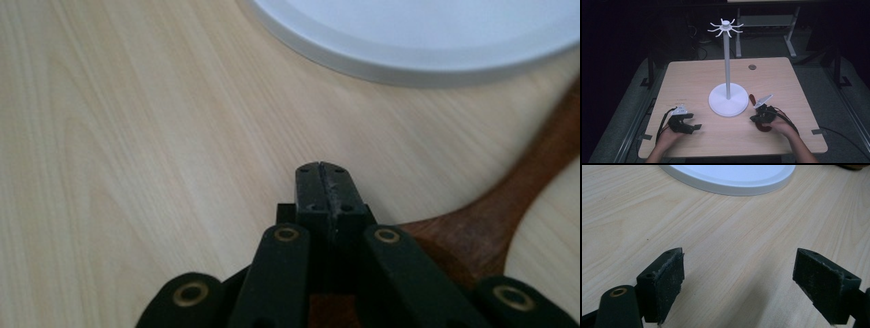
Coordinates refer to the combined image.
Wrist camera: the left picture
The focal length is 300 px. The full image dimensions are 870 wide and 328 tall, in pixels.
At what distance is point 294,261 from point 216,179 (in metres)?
0.08

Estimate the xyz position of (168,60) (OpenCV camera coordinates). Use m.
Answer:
(-0.062, -0.053, 0.152)

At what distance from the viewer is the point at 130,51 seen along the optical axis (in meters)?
0.16

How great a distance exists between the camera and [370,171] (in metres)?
0.12

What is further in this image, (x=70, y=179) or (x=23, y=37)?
(x=23, y=37)

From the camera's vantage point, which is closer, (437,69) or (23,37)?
(437,69)

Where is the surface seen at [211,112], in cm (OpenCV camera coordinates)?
(-3.7, -2.4, 13.9)

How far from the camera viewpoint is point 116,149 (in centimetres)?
13.9

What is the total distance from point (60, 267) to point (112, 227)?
0.03 metres

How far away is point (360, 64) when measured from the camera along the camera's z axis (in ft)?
0.42

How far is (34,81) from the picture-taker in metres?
0.16

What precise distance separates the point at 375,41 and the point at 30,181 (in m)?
0.17

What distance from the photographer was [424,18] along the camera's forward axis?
5.18 inches

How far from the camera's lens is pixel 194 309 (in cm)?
5.1

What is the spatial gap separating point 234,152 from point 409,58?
8.5 cm

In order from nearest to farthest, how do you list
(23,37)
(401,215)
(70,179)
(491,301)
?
(491,301) < (401,215) < (70,179) < (23,37)

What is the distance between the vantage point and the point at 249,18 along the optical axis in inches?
6.06
